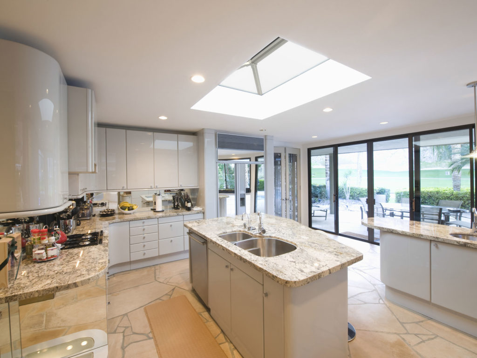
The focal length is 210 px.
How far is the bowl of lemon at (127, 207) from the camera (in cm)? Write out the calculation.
Opposite edges: (118, 205), (135, 210)
Physical size: about 33.5 cm
Size in the image = sqrt((135 - 118)^2 + (210 - 205)^2) = 18 px
Distance = focal length * physical size / size in the image = 210 * 33.5 / 18 = 390.8 cm
